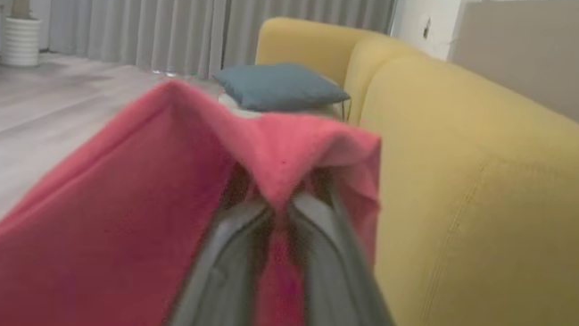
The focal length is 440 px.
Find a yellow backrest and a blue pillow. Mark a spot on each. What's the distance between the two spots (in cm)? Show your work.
Yellow backrest: pixel (531, 258), depth ≈ 50.8 cm
Blue pillow: pixel (269, 88), depth ≈ 179.2 cm
Gap across the image ≈ 41.1 cm
Depth gap = 179.2 - 50.8 = 128.4 cm
Distance = √(gap across the image² + depth gap²) = √(41.1² + 128.4²) = 134.8 cm
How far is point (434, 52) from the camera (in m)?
2.025
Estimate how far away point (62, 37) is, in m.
4.033
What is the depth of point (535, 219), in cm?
50.3
